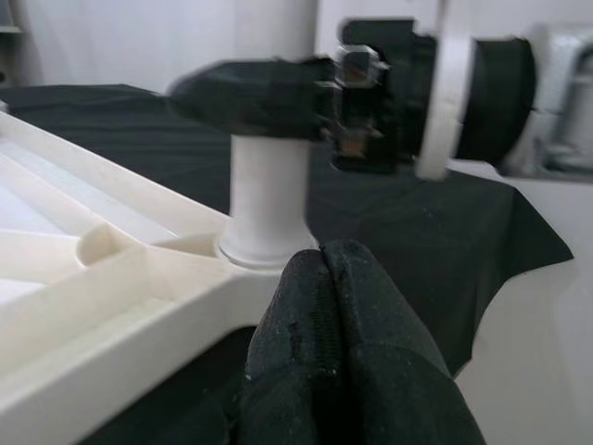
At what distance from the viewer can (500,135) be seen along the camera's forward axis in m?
0.144

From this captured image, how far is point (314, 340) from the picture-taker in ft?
0.207

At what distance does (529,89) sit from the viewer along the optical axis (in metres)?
0.135

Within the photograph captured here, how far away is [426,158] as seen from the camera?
5.86 inches

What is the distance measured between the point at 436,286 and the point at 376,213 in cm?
12.7

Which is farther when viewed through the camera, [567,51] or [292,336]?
[567,51]

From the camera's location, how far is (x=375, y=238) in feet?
1.173

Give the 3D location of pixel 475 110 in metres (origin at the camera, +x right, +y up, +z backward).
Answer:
(0.065, 0.042, -0.140)

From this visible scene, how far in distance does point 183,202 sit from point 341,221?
0.182 m

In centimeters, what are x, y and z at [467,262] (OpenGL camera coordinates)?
(15.0, -3.6, -33.9)

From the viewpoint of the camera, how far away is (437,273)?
1.030 feet

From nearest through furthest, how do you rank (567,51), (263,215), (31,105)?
(567,51), (263,215), (31,105)

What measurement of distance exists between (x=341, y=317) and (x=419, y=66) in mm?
106

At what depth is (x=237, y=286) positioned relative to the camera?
194mm

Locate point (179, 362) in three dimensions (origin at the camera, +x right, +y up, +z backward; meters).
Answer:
(-0.057, -0.067, -0.181)

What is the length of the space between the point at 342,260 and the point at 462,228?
349 millimetres

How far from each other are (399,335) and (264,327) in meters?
0.024

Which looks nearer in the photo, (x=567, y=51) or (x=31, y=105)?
(x=567, y=51)

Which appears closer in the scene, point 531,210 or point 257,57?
point 257,57

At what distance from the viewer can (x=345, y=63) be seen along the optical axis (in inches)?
5.41

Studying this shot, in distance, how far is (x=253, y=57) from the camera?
0.150m

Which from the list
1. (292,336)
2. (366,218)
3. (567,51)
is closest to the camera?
(292,336)
